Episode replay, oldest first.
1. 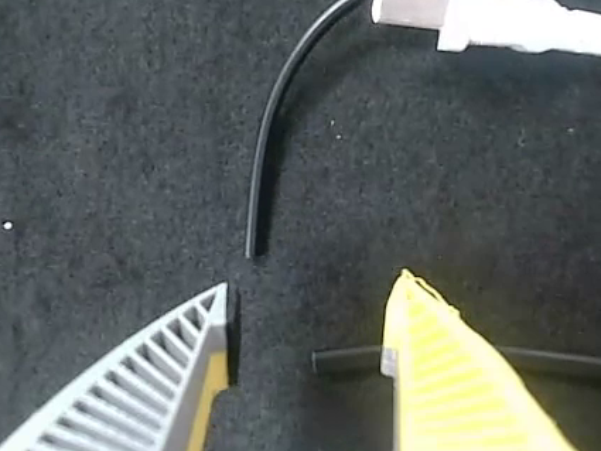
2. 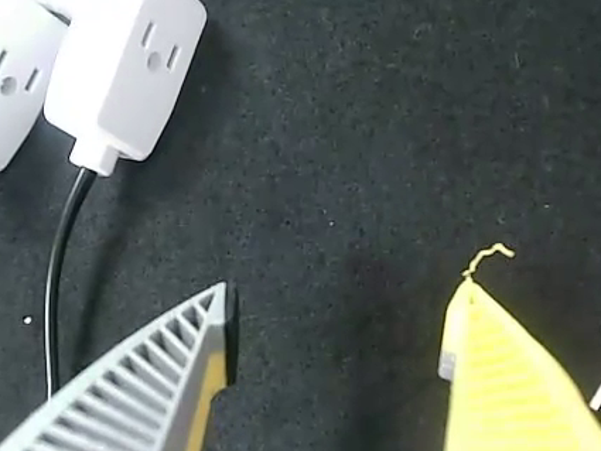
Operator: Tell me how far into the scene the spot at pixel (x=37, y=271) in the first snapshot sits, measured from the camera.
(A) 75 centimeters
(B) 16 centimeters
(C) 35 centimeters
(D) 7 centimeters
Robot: (B)
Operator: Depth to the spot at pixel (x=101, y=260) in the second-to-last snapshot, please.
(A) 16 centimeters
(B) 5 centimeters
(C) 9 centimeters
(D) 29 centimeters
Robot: (A)
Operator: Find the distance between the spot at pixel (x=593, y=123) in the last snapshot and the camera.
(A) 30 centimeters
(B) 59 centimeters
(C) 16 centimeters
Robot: (C)
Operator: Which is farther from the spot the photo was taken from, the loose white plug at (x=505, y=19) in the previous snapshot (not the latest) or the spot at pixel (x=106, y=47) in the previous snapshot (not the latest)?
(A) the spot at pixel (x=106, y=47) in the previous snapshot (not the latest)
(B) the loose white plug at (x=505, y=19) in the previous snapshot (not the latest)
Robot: (A)
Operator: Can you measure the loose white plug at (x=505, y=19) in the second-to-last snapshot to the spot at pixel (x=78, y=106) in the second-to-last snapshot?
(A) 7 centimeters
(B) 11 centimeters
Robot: (B)
